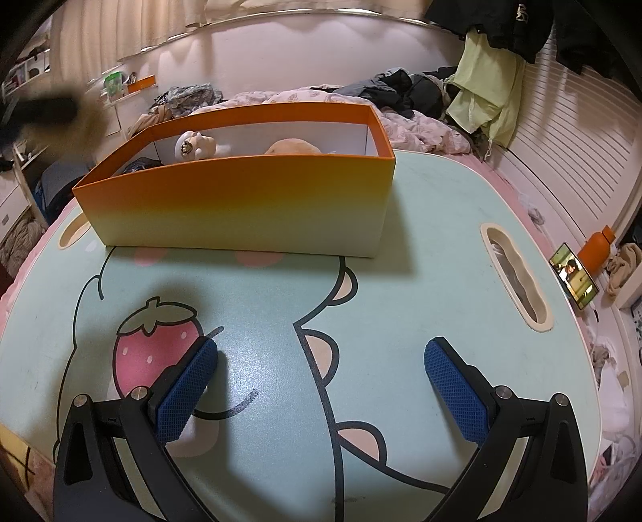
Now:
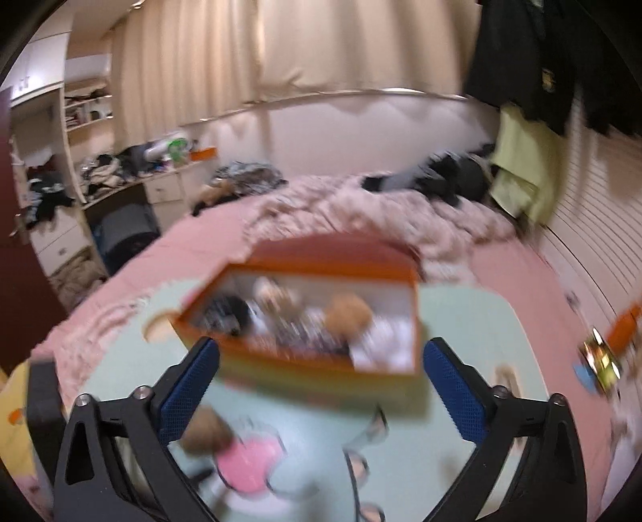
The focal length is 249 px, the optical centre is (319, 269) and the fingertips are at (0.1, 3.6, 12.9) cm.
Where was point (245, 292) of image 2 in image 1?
[166, 155]
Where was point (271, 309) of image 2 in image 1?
[190, 152]
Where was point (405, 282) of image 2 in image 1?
[360, 119]
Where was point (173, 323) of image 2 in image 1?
[77, 191]
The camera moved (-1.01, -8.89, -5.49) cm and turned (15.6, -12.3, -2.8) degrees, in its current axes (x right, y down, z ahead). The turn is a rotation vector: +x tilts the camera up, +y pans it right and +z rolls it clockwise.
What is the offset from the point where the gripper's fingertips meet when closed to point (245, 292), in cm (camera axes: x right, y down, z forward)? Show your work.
Match in image 1: (166, 155)
Lens distortion: too large to triangulate
Depth by eye ≈ 32.7 cm
Right of the camera ≈ -10.1 cm
Down from the camera ≈ 3.0 cm
Offset = (right, down, depth) - fingertips = (-10.1, 3.0, 32.7) - (0.1, 3.6, 12.9) = (-10.2, -0.6, 19.8) cm
Between the fingers? no
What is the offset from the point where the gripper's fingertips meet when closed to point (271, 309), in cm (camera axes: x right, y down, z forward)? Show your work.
Match in image 1: (190, 152)
Lens distortion: too large to triangulate
Depth by eye ≈ 29.8 cm
Right of the camera ≈ -5.9 cm
Down from the camera ≈ 4.9 cm
Offset = (right, down, depth) - fingertips = (-5.9, 4.9, 29.8) - (0.1, 3.6, 12.9) = (-6.0, 1.3, 16.9) cm
Between the fingers? no
